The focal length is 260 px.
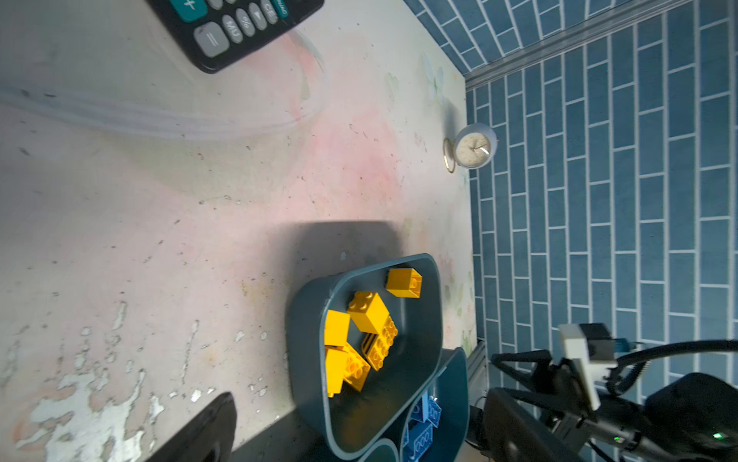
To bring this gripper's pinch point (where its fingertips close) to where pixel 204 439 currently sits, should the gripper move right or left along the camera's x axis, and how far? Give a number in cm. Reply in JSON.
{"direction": "left", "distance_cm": 4.2}

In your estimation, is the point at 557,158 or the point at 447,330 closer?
the point at 447,330

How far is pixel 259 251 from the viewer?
24.0 centimetres

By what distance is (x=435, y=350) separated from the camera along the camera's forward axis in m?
0.39

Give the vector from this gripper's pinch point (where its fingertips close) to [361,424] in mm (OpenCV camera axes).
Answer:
(3, 125, 188)

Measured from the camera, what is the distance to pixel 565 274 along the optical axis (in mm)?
677

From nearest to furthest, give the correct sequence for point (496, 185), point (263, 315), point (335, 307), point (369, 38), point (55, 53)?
point (55, 53) → point (263, 315) → point (335, 307) → point (369, 38) → point (496, 185)

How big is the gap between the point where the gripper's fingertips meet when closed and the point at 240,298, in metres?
0.17

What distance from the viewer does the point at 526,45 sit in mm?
670

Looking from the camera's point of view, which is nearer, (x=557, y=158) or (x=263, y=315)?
(x=263, y=315)

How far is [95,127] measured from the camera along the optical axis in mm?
158

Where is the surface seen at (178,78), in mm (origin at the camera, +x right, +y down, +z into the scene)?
(-134, -119, 190)

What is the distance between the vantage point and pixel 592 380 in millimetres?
298

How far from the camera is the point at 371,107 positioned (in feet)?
1.24

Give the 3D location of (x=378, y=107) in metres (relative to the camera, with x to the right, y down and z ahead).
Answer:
(0.027, -0.203, 0.393)

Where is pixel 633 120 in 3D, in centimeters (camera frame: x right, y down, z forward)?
(61.2, -27.4, 58.0)

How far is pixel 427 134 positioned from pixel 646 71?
0.50m

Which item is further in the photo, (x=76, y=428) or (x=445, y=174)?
(x=445, y=174)

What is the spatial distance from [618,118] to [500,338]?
0.59m

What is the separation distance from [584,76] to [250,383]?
904mm

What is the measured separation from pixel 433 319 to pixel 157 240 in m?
0.35

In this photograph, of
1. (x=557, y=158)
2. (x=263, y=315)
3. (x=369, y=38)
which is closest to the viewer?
(x=263, y=315)

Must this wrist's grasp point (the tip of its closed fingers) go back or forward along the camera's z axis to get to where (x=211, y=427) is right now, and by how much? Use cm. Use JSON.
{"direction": "back", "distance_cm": 1.9}

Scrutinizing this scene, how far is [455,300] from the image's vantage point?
65.4cm

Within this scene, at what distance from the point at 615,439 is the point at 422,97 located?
1.836 feet

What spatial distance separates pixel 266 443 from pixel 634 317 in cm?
81.3

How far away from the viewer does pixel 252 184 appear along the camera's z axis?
9.24 inches
